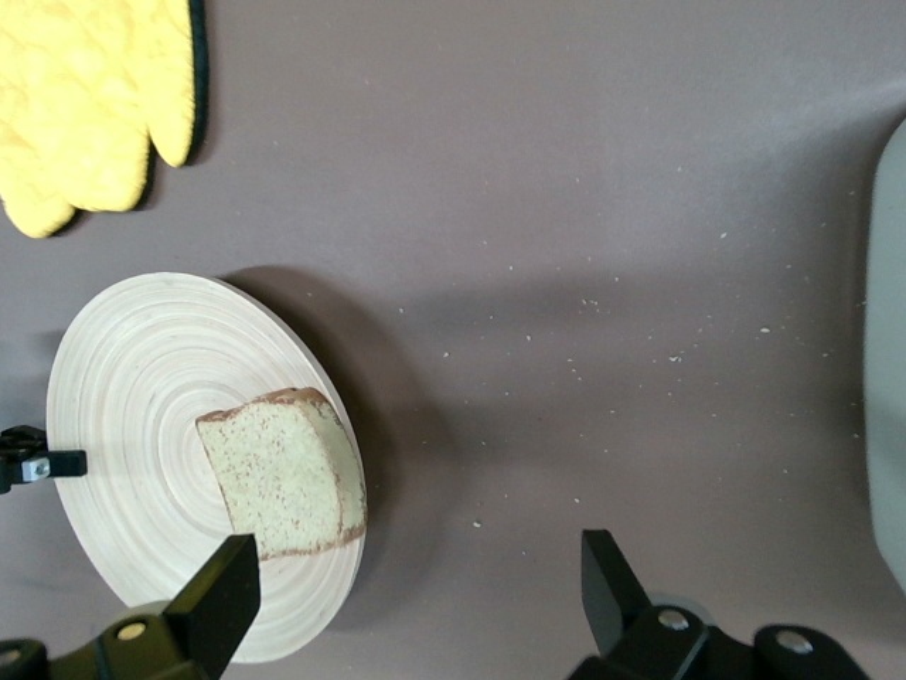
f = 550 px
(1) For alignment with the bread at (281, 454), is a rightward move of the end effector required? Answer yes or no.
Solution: no
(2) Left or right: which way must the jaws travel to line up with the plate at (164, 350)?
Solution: left
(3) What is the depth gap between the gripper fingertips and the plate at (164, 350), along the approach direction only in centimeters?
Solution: about 28.3 cm
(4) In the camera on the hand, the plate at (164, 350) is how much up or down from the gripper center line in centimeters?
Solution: 2.1 cm up
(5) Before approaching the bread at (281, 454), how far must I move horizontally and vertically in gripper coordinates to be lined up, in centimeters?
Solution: 10.8 cm left, then 4.2 cm down
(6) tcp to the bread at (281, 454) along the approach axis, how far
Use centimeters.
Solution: about 21.2 cm
